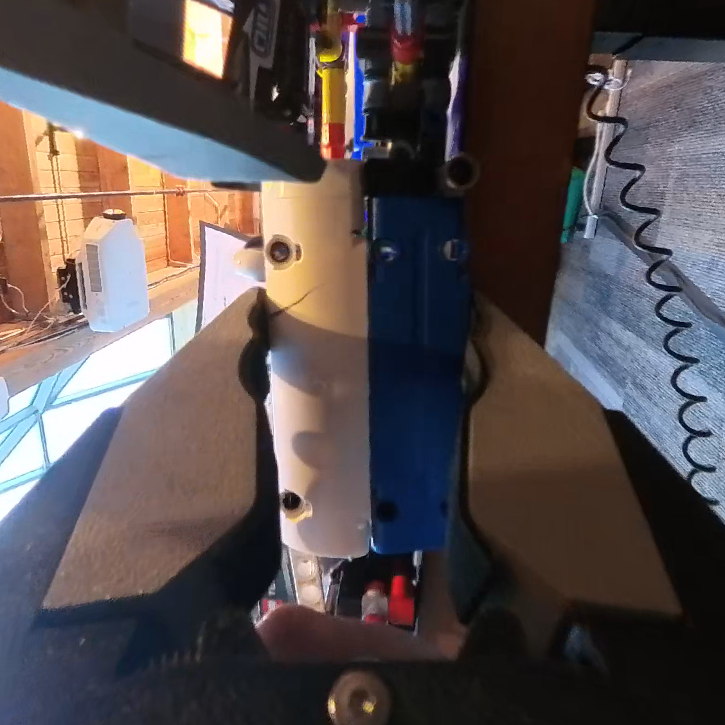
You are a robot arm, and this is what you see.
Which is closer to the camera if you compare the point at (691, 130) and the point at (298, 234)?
The point at (298, 234).
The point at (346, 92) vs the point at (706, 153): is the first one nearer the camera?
Yes.
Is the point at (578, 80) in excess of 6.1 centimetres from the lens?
Yes.
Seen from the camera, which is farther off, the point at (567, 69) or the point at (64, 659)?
The point at (567, 69).
